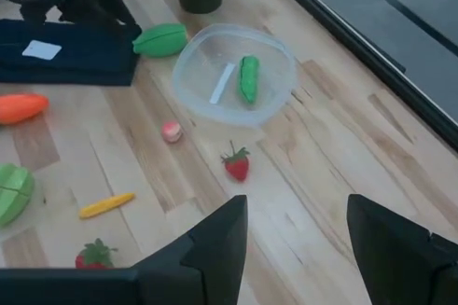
Query: Which of the gripper's sides, left or right, faces the green pea pod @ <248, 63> from the wrist camera's view?
Result: left
Query: A caption banner slides in from one edge of the photo. From which edge, bottom or top, must it come to cover the green pea pod before the red strawberry @ <236, 162>?
Result: top
Query: If y counts upward from the bottom of the image, does min(y of the green pea pod, y of the red strawberry @ <236, 162>) equal the y of the green pea pod?
Result: no
